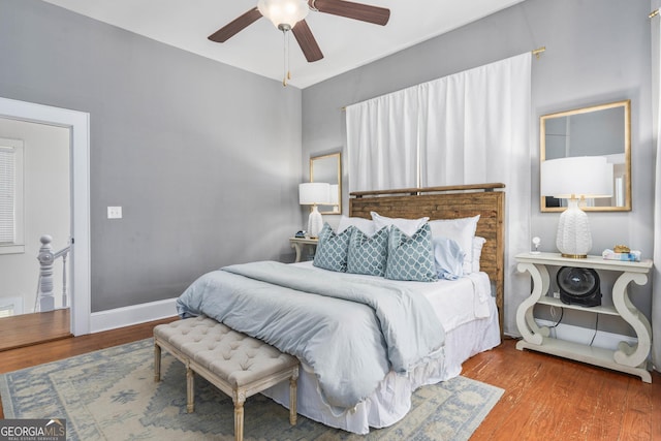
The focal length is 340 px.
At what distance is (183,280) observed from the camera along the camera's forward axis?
13.3 ft

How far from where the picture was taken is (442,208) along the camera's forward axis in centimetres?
344

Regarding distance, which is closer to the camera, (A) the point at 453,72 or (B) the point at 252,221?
(A) the point at 453,72

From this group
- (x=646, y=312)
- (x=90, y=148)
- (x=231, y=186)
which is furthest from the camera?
(x=231, y=186)

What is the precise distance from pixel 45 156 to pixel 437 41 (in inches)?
242

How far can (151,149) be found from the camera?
3.79m

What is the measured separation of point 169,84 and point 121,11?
81 cm

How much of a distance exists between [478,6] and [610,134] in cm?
160

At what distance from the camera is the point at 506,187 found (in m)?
3.12

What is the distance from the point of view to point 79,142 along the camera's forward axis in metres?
3.29

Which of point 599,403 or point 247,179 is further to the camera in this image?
point 247,179

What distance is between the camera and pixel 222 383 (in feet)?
5.57

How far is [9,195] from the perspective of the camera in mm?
5340

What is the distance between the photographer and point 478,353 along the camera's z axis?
2.84 metres

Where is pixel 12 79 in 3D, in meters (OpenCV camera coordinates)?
(-2.75, -1.23, 2.98)

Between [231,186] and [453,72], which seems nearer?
[453,72]

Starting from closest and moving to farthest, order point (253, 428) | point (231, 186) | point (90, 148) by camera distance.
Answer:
1. point (253, 428)
2. point (90, 148)
3. point (231, 186)

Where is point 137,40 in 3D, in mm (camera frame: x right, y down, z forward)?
(-2055, -1917, 3668)

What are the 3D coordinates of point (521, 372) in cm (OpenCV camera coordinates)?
(138, 110, 249)

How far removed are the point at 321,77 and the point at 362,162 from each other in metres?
1.47

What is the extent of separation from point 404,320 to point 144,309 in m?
3.05

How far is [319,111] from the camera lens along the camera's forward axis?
16.4ft

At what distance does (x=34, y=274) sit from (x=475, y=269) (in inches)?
262
